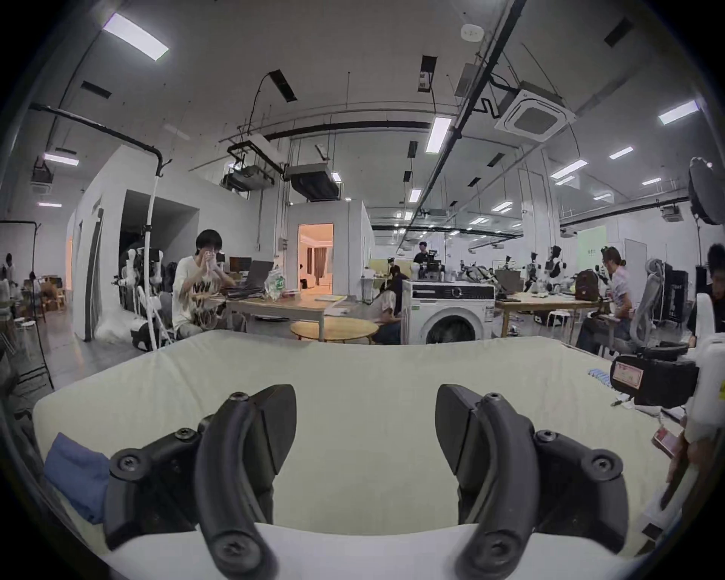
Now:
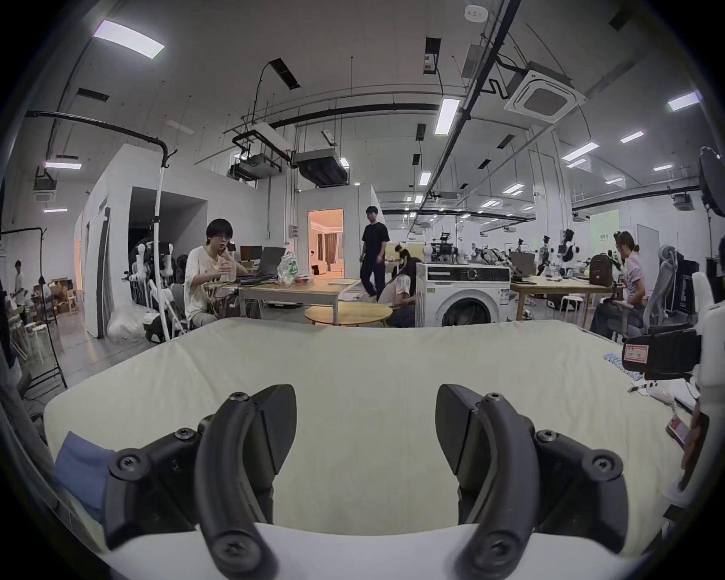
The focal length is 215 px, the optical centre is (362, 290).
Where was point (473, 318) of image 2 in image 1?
[458, 336]
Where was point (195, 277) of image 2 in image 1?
[184, 287]
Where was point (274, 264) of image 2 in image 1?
[261, 278]
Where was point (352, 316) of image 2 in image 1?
[338, 332]
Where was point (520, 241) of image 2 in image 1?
[508, 258]
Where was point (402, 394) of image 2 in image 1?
[383, 410]
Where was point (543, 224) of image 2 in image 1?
[531, 241]
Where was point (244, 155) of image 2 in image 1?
[238, 165]
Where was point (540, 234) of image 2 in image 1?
[528, 250]
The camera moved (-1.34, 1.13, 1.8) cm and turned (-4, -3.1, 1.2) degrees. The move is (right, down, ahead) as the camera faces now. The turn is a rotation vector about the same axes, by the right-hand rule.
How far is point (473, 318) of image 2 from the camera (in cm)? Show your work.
Match in image 1: (458, 336)
Lens distortion: too large to triangulate
Estimated depth ~ 134.3 cm
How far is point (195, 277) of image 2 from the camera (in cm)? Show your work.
Match in image 1: (184, 287)
Lens distortion: too large to triangulate
Estimated depth ~ 121.5 cm
